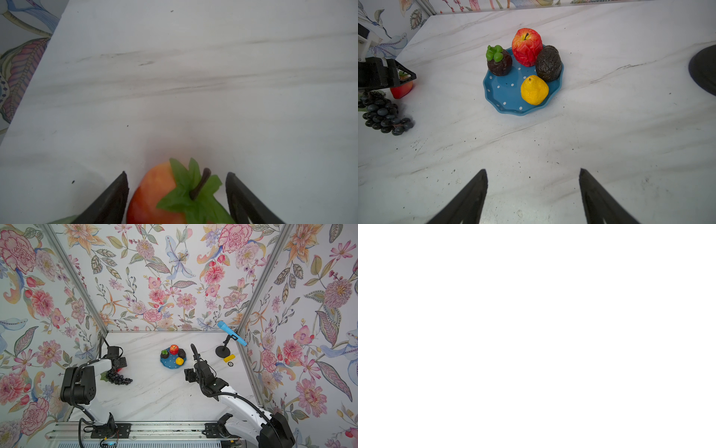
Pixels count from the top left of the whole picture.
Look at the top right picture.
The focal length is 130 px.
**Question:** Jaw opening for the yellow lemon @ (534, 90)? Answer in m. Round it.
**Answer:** I'd estimate 0.05 m.

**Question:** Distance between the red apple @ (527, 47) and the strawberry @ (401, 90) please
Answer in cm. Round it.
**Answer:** About 42 cm apart.

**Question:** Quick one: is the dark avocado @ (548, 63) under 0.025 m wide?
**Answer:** no

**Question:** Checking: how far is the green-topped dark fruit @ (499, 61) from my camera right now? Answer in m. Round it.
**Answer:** Around 0.29 m.

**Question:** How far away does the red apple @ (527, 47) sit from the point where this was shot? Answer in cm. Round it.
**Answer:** About 27 cm from the camera.

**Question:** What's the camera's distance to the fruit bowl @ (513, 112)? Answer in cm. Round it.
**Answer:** The depth is 26 cm.

